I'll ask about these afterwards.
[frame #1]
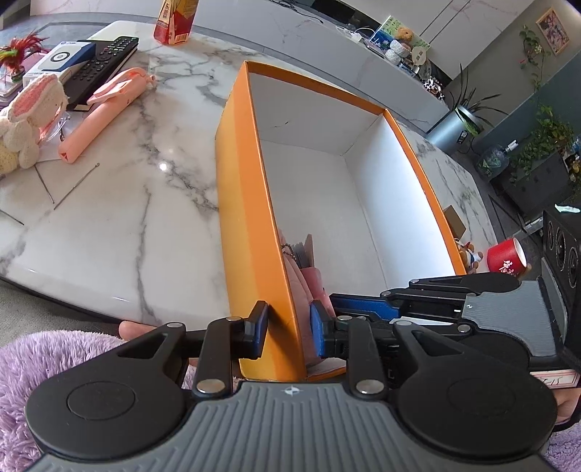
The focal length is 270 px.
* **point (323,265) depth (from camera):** 33.2 centimeters
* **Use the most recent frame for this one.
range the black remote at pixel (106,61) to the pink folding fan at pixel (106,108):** 13.0 centimeters
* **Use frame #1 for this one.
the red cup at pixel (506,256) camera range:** 51.3 centimeters
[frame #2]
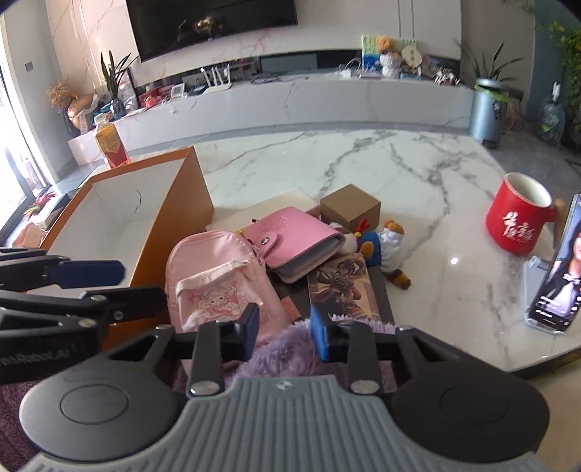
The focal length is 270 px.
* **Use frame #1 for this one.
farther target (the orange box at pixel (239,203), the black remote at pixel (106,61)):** The black remote
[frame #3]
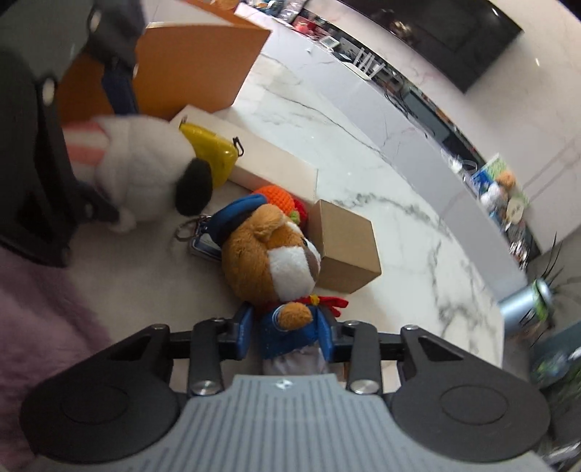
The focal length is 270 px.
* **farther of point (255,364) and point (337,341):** Point (255,364)
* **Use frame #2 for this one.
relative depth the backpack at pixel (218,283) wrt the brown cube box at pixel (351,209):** -13.2 centimeters
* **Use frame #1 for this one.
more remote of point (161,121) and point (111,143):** Point (161,121)
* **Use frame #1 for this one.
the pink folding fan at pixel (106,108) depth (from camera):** 25.4 centimeters
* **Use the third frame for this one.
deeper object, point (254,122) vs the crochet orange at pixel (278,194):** Point (254,122)
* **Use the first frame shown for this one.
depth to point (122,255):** 23.1 centimeters
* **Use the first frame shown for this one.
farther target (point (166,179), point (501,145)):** Point (501,145)
